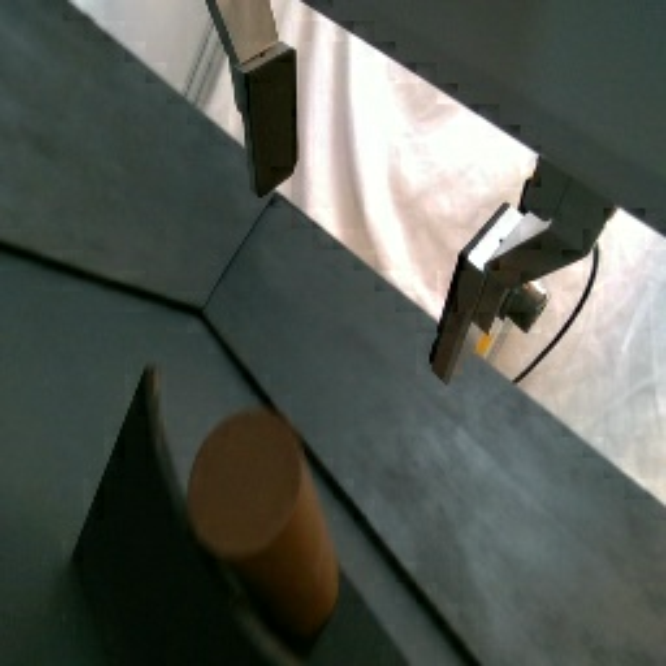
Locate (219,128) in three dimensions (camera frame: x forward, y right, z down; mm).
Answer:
(555, -144, -213)

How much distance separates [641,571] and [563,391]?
7.79 inches

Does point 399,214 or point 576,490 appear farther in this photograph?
point 399,214

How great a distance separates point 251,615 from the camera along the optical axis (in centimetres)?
12.7

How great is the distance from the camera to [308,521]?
0.15m

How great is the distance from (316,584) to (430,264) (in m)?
0.47

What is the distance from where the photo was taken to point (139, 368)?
331 mm

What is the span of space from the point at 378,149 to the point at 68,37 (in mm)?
432

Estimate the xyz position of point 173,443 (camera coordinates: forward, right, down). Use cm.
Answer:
(28.2, -10.6, 5.6)

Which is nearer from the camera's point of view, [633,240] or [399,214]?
[633,240]

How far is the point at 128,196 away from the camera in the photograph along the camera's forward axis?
1.406 ft

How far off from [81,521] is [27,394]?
80mm

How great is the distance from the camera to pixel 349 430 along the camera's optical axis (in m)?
0.40

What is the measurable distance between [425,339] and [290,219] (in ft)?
0.82

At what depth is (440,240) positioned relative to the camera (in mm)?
591

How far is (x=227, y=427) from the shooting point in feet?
0.49

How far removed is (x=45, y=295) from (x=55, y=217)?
71mm

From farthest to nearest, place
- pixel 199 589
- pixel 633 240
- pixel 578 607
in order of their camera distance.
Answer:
pixel 633 240 → pixel 578 607 → pixel 199 589

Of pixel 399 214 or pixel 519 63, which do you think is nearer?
pixel 519 63

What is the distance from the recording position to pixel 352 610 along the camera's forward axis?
0.680 ft

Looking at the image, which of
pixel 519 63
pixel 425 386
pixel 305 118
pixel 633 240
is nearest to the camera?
pixel 519 63

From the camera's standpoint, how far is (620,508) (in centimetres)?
34.7

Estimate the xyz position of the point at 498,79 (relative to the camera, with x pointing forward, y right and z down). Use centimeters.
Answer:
(7.4, 3.2, -3.5)
